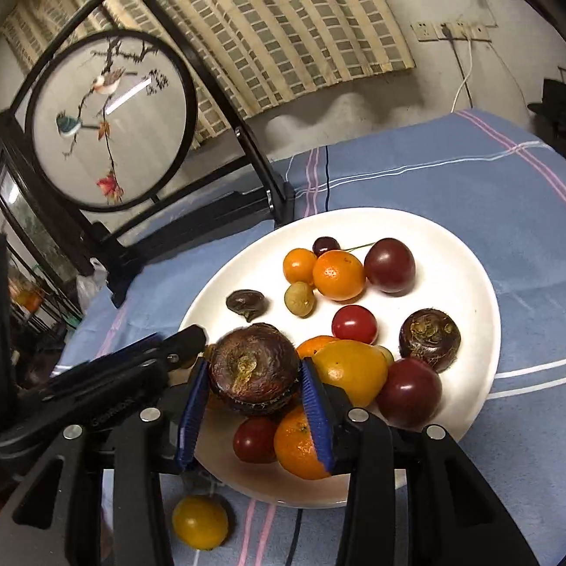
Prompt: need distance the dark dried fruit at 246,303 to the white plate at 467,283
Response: 0.181 m

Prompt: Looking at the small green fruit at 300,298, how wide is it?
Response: 0.028 m

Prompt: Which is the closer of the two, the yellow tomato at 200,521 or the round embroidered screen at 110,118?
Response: the yellow tomato

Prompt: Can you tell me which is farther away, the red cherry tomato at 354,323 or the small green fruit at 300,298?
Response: the small green fruit

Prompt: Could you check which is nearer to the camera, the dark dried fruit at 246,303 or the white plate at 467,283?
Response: the white plate

